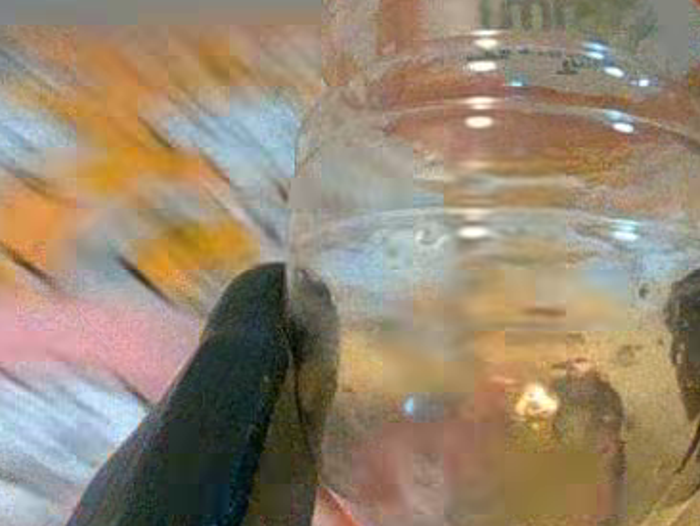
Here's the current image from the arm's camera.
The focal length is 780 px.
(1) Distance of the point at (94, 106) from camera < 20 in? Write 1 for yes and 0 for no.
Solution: 0
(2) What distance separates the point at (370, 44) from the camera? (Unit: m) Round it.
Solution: 0.09 m
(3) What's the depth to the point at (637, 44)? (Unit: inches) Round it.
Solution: 3 in
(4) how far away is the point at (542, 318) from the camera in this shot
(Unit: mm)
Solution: 76 mm
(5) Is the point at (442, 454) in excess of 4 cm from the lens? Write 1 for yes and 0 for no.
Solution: 1
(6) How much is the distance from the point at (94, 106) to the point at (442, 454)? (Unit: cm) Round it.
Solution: 84 cm
